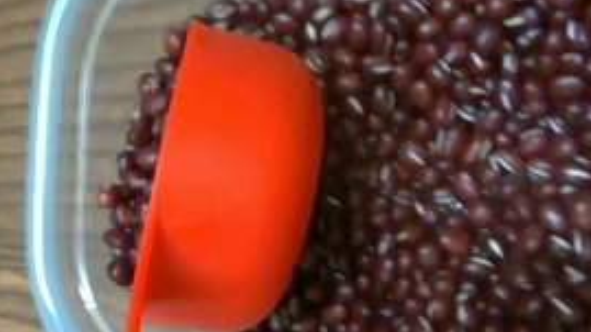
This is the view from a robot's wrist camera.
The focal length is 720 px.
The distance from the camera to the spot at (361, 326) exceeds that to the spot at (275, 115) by 3.4 centimeters.
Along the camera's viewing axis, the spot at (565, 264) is 16.8 centimeters out.
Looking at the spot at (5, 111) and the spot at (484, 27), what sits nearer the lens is the spot at (484, 27).
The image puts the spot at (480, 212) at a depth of 17.9 centimeters.
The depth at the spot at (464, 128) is 18.3 centimeters.
